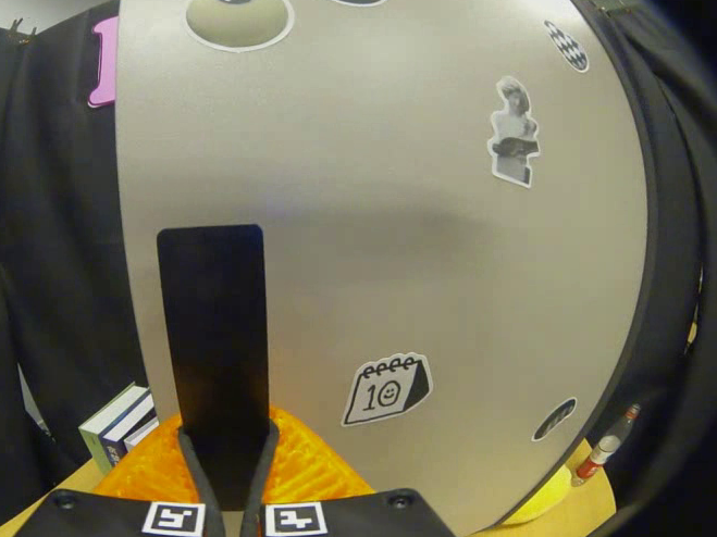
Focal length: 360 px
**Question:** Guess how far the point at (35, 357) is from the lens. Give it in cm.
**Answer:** Approx. 62.4 cm.

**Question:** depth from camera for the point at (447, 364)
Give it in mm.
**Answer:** Approx. 176 mm.

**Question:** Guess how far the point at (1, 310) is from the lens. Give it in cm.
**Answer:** Approx. 55.4 cm.

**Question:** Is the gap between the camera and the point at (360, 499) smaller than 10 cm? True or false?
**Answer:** True.

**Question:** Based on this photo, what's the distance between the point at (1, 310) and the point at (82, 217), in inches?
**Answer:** Approx. 15.4 in.

